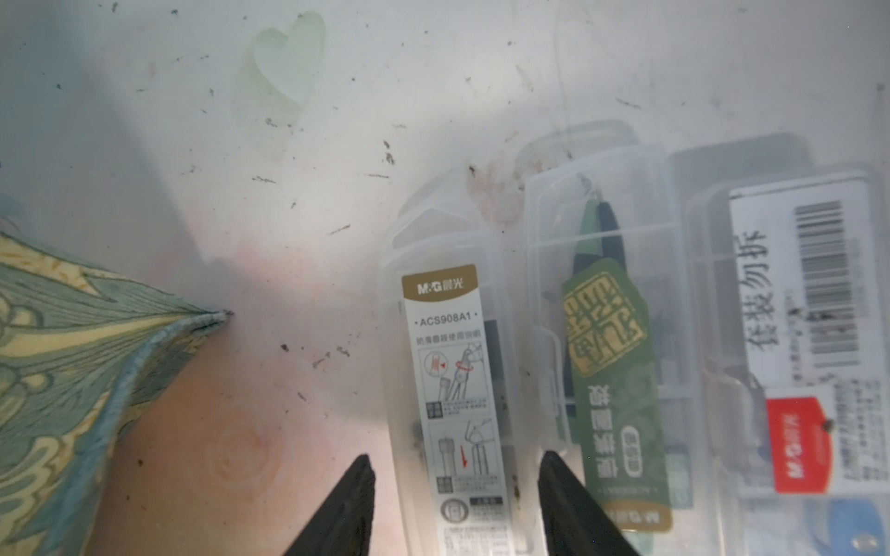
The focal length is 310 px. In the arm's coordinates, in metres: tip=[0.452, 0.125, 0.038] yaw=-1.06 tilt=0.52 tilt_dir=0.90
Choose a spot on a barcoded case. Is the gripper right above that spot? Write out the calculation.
Barcoded case: at (794, 312)
Going straight down, the gripper lands at: (451, 462)
Error right in the picture ≈ 0.088 m
Error up in the picture ≈ 0.045 m
Picture right, in the arm's axes = (cos(yaw), sin(yaw)) = (cos(-1.06), sin(-1.06)) = (0.489, -0.872)
Picture up, in the arm's axes = (-sin(yaw), cos(yaw)) = (0.872, 0.489)
Move = error right × picture right + error up × picture up = 0.088 × (0.489, -0.872) + 0.045 × (0.872, 0.489) = (0.082, -0.055) m
Target = tip + move = (0.452, 0.125) + (0.082, -0.055) = (0.534, 0.070) m
Length of the move = √(0.082² + (-0.055)²) = 0.099 m
Lined up (within 0.02 m)? 0.099 ≥ 0.02, so no
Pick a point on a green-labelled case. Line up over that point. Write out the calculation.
Green-labelled case: at (612, 361)
Going straight down, the gripper lands at: (451, 462)
Error right in the picture ≈ 0.045 m
Error up in the picture ≈ 0.031 m
Picture right, in the arm's axes = (cos(yaw), sin(yaw)) = (cos(-1.06), sin(-1.06)) = (0.489, -0.872)
Picture up, in the arm's axes = (-sin(yaw), cos(yaw)) = (0.872, 0.489)
Move = error right × picture right + error up × picture up = 0.045 × (0.489, -0.872) + 0.031 × (0.872, 0.489) = (0.049, -0.024) m
Target = tip + move = (0.452, 0.125) + (0.049, -0.024) = (0.501, 0.101) m
Length of the move = √(0.049² + (-0.024)²) = 0.055 m
Lined up already (within 0.02 m)? 0.055 ≥ 0.02, so no
